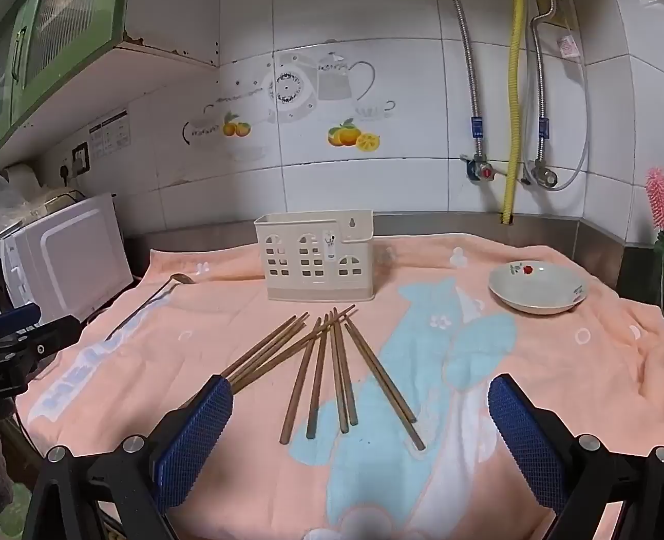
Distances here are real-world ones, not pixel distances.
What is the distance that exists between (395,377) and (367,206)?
1.242 ft

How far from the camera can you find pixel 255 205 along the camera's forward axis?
0.67 meters

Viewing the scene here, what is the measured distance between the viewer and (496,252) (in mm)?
562

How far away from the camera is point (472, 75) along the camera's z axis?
0.46m

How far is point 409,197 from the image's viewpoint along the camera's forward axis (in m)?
0.61

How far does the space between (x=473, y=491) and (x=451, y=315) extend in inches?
11.75

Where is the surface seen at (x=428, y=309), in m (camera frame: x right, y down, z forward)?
(0.154, 0.062, 0.489)

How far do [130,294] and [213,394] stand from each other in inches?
25.39

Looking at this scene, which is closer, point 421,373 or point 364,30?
point 421,373

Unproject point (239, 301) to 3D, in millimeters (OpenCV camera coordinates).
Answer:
(-174, 57, 573)

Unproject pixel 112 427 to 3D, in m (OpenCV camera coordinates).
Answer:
(-0.278, 0.187, 0.285)

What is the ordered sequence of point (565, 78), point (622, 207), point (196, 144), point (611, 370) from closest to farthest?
point (611, 370) < point (622, 207) < point (565, 78) < point (196, 144)

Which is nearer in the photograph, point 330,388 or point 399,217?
point 330,388

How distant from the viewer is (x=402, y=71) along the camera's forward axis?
1.670 ft

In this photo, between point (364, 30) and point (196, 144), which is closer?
point (364, 30)

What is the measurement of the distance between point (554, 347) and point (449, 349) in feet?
0.50

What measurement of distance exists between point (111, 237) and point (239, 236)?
337 millimetres

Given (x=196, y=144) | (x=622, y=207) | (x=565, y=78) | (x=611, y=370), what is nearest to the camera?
(x=611, y=370)

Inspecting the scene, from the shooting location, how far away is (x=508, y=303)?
445mm

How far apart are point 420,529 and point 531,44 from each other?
786 millimetres

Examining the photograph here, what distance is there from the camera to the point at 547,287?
1.559ft

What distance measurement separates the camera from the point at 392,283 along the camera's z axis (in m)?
0.58

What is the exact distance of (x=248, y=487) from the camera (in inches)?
9.05
